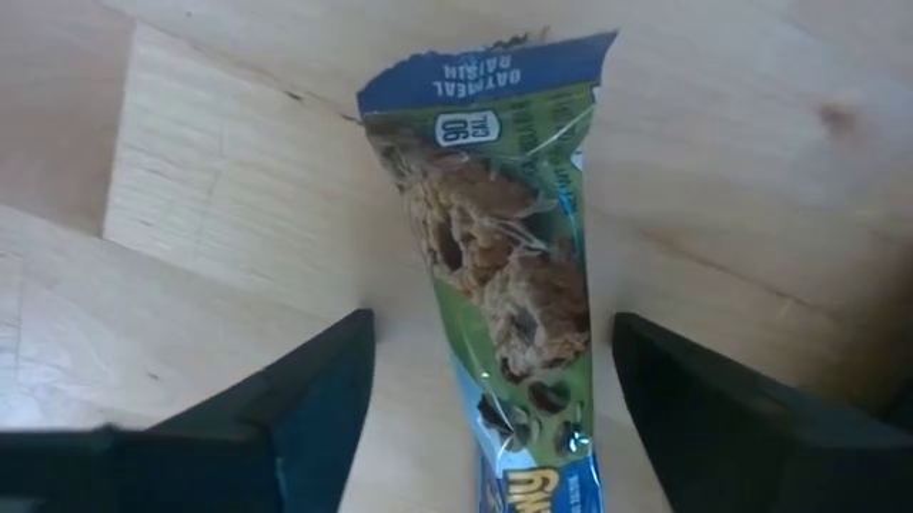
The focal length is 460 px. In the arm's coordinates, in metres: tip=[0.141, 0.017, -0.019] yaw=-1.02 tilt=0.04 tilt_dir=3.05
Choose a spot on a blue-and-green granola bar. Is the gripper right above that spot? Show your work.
Blue-and-green granola bar: pixel (508, 308)
Spot straight below the gripper: (500, 333)
Offset right in the image ≈ -0.001 m
Offset up in the image ≈ 0.018 m
Image right, in the arm's axes = (cos(yaw), sin(yaw)) = (cos(-1.02), sin(-1.02)) = (0.523, -0.852)
Image up, in the arm's axes = (-sin(yaw), cos(yaw)) = (0.852, 0.523)
Move = offset right × image right + offset up × image up = -0.001 × (0.523, -0.852) + 0.018 × (0.852, 0.523) = (0.015, 0.010) m
Target = tip + move = (0.141, 0.017) + (0.015, 0.010) = (0.156, 0.027) m
Distance to move = √(0.015² + 0.010²) = 0.018 m
Lined up (within 0.02 m)? 0.018 < 0.02, so yes
